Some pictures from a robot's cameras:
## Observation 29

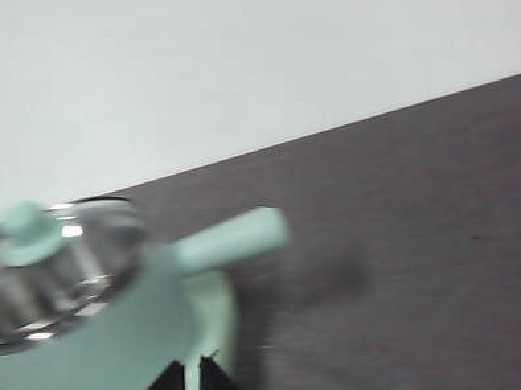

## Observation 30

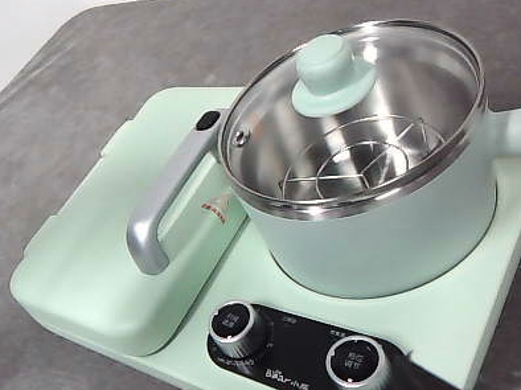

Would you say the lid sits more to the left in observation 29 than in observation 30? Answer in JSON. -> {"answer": "yes"}
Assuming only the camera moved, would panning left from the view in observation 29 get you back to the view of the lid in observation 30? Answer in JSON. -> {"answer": "yes"}
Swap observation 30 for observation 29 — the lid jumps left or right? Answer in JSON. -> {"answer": "left"}
